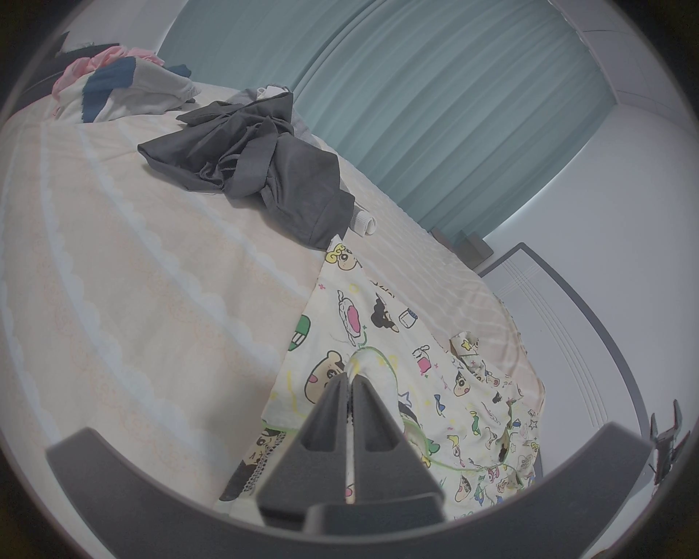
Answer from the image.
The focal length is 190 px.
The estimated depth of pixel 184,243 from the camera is 14 cm.
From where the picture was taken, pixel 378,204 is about 70 cm away.
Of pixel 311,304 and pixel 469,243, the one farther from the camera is pixel 469,243.
